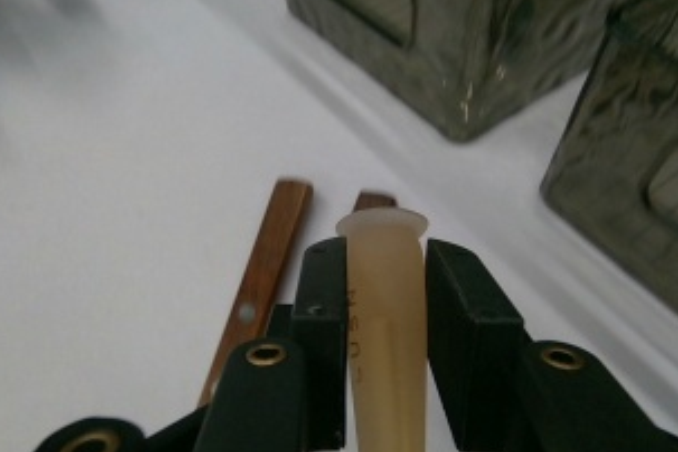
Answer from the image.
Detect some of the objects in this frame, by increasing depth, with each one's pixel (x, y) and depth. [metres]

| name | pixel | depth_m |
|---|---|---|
| brown wooden handle | [289, 200] | 0.192 |
| brown wooden handle | [368, 200] | 0.197 |

